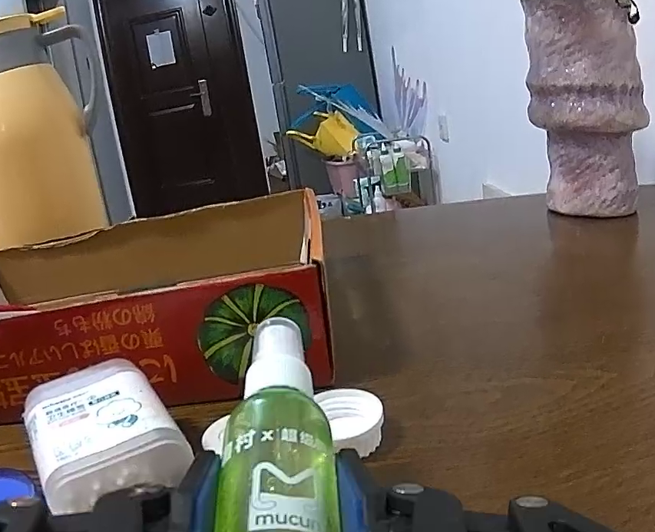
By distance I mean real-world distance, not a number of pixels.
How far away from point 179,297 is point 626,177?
1.641 feet

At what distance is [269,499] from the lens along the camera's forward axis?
0.112 meters

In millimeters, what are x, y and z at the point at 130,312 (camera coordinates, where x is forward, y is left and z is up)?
(286, 103, -23)

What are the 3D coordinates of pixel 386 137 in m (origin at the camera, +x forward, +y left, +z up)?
(2.395, -0.255, 0.552)

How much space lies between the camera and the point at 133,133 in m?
4.633

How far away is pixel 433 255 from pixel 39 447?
0.385 metres

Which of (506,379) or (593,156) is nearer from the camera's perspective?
(506,379)

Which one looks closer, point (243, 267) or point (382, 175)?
point (243, 267)

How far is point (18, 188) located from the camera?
534 millimetres

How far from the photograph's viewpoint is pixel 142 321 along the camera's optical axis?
289mm

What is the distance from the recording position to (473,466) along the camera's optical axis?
0.231 m

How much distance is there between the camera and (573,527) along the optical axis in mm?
78

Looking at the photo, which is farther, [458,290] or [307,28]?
[307,28]

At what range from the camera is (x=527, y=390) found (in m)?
0.282

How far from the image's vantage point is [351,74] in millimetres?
3028

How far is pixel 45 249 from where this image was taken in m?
0.504

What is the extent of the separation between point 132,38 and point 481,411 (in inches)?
194.32

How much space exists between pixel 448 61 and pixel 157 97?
3460 millimetres

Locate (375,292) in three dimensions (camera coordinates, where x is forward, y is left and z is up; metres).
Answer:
(0.444, -0.037, -0.021)

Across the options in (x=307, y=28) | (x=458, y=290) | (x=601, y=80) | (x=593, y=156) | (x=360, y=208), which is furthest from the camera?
(x=307, y=28)

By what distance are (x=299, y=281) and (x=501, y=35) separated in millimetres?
1226

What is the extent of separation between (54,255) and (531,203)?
535 mm

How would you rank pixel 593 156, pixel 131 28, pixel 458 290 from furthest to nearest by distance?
pixel 131 28, pixel 593 156, pixel 458 290
